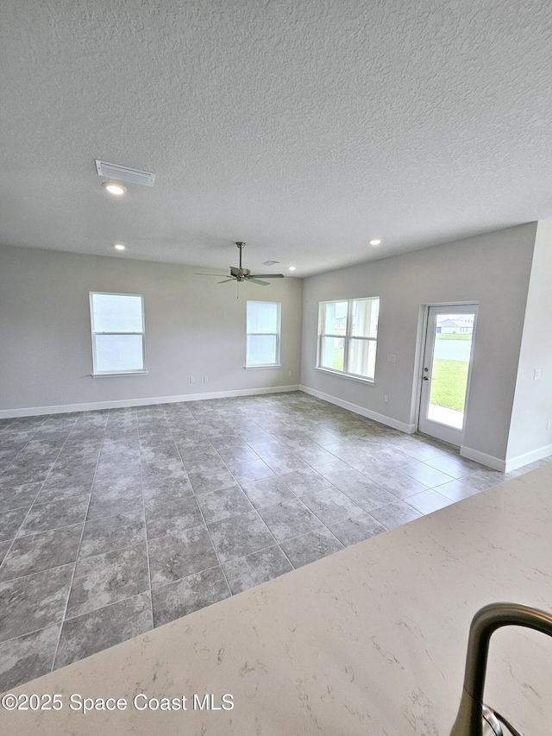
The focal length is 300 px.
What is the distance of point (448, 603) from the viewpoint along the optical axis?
75 cm

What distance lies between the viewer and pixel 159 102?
1596 millimetres

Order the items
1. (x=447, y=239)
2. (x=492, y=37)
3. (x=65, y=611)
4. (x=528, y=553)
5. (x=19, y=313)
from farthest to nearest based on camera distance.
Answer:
(x=19, y=313), (x=447, y=239), (x=65, y=611), (x=492, y=37), (x=528, y=553)

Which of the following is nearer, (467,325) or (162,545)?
(162,545)

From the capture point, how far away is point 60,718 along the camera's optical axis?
507mm

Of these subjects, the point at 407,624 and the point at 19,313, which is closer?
the point at 407,624

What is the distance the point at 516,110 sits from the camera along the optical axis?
158cm

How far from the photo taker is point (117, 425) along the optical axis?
4734 millimetres

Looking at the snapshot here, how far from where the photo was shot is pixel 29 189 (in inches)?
103

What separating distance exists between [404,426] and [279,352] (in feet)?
11.0

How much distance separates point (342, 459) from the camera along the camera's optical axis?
3.74 meters

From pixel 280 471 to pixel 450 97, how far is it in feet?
10.7

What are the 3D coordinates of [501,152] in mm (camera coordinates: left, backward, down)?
(-1438, -1942, -1374)

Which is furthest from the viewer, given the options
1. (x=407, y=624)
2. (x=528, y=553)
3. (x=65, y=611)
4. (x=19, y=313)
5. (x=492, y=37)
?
(x=19, y=313)

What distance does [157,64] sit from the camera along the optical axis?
1.38m

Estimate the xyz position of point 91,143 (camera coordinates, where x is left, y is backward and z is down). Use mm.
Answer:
(1183, -1957, -1440)

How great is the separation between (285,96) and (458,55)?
77 cm

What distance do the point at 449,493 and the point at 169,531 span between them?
261 cm

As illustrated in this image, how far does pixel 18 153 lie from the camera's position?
207cm

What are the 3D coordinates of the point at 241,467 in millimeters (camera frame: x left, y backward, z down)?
(401, -3498, 1139)

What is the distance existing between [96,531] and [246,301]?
501cm

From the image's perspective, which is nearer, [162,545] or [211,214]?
[162,545]

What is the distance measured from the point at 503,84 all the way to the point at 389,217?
5.57ft
